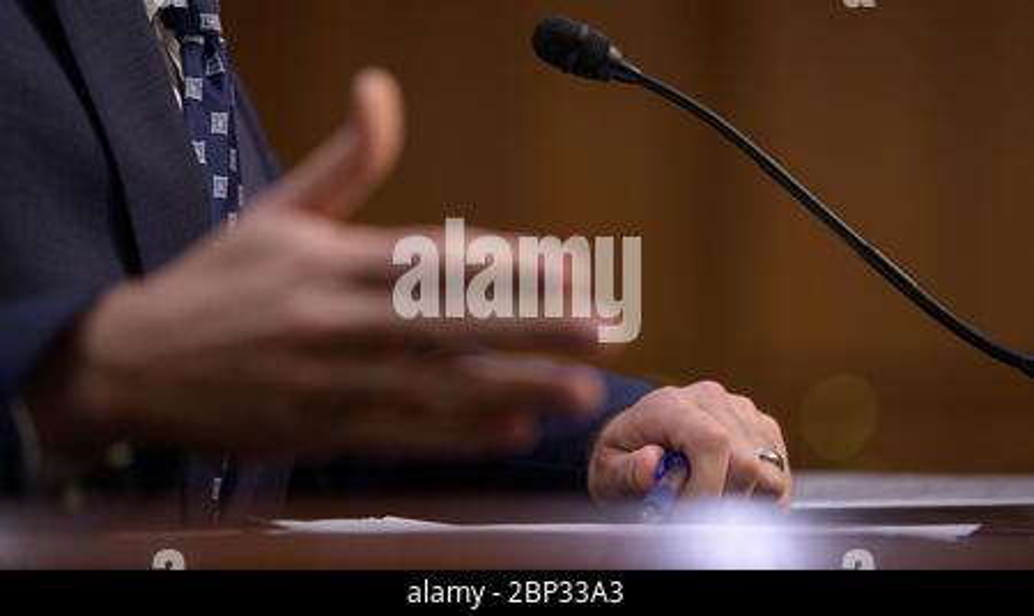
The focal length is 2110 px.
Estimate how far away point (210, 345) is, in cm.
67.1
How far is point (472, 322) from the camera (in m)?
0.67
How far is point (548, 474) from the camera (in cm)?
112.1
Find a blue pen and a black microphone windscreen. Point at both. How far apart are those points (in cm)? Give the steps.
Blue pen: at (667, 488), depth ~ 100.1 cm
Black microphone windscreen: at (573, 47), depth ~ 105.9 cm
Offset in the image plane ~ 22.1 cm
Depth offset = 105.9 - 100.1 = 5.8 cm
Distance = sqrt(offset in the image plane**2 + depth offset**2) = sqrt(22.1**2 + 5.8**2) = 22.8 cm
